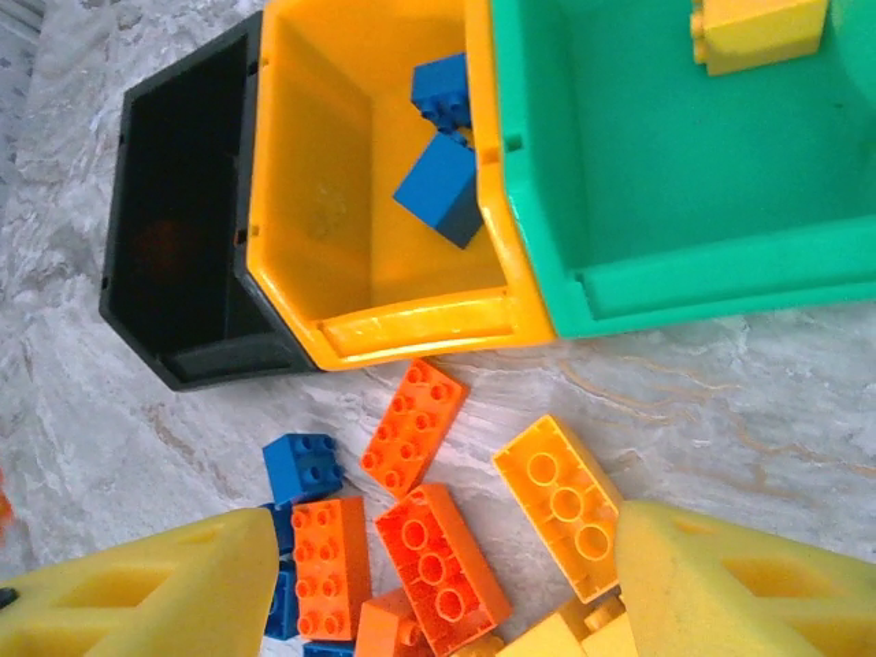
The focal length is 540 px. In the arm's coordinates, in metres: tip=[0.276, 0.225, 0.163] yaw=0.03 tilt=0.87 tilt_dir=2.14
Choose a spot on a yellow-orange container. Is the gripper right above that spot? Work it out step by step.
Yellow-orange container: pixel (412, 330)
Going straight down, the gripper lands at: (635, 496)
Offset right in the image ≈ -0.077 m
Offset up in the image ≈ 0.071 m
Image right, in the arm's axes = (cos(yaw), sin(yaw)) = (cos(0.03), sin(0.03)) = (1.000, 0.030)
Image up, in the arm's axes = (-sin(yaw), cos(yaw)) = (-0.030, 1.000)
Move = offset right × image right + offset up × image up = -0.077 × (1.000, 0.030) + 0.071 × (-0.030, 1.000) = (-0.079, 0.069) m
New position = tip + move = (0.276, 0.225) + (-0.079, 0.069) = (0.197, 0.294) m
Length of the move = √((-0.079)² + 0.069²) = 0.105 m
Lined up (within 0.02 m)? 0.105 ≥ 0.02, so no
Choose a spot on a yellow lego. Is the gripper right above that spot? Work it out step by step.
Yellow lego: pixel (760, 30)
Going straight down, the gripper lands at: (635, 496)
Offset right in the image ≈ 0.071 m
Offset up in the image ≈ 0.168 m
Image right, in the arm's axes = (cos(yaw), sin(yaw)) = (cos(0.03), sin(0.03)) = (1.000, 0.030)
Image up, in the arm's axes = (-sin(yaw), cos(yaw)) = (-0.030, 1.000)
Move = offset right × image right + offset up × image up = 0.071 × (1.000, 0.030) + 0.168 × (-0.030, 1.000) = (0.066, 0.170) m
New position = tip + move = (0.276, 0.225) + (0.066, 0.170) = (0.342, 0.395) m
Length of the move = √(0.066² + 0.170²) = 0.182 m
Lined up (within 0.02 m)? 0.182 ≥ 0.02, so no
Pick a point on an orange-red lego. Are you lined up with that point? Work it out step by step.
Orange-red lego: pixel (441, 561)
Going straight down, the gripper lands at: (635, 496)
Offset right in the image ≈ -0.083 m
Offset up in the image ≈ -0.027 m
Image right, in the arm's axes = (cos(yaw), sin(yaw)) = (cos(0.03), sin(0.03)) = (1.000, 0.030)
Image up, in the arm's axes = (-sin(yaw), cos(yaw)) = (-0.030, 1.000)
Move = offset right × image right + offset up × image up = -0.083 × (1.000, 0.030) + (-0.027) × (-0.030, 1.000) = (-0.082, -0.029) m
New position = tip + move = (0.276, 0.225) + (-0.082, -0.029) = (0.194, 0.196) m
Length of the move = √((-0.082)² + (-0.029)²) = 0.087 m
Lined up (within 0.02 m)? 0.087 ≥ 0.02, so no
